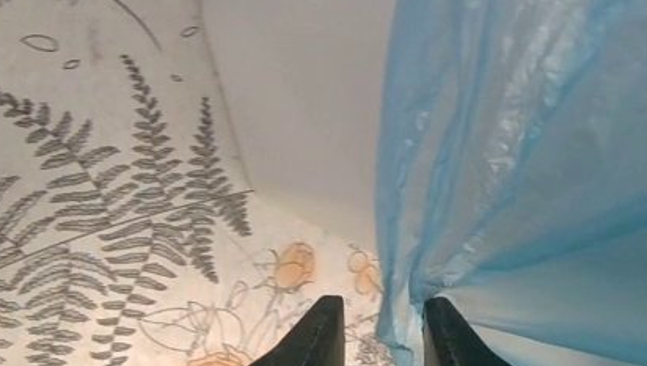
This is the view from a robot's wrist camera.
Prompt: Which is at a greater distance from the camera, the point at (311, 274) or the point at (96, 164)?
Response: Between the point at (311, 274) and the point at (96, 164), the object deeper in the scene is the point at (311, 274).

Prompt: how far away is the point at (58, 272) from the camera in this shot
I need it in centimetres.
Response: The camera is separated from the point at (58, 272) by 19.7 cm.

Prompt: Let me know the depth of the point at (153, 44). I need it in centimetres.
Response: From the viewpoint of this photo, the point at (153, 44) is 20.6 cm away.

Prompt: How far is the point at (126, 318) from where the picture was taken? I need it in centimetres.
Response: From the lens, the point at (126, 318) is about 21.1 cm away.

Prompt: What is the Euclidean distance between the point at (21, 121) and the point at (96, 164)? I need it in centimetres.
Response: From the point at (21, 121) to the point at (96, 164) it is 2.3 cm.

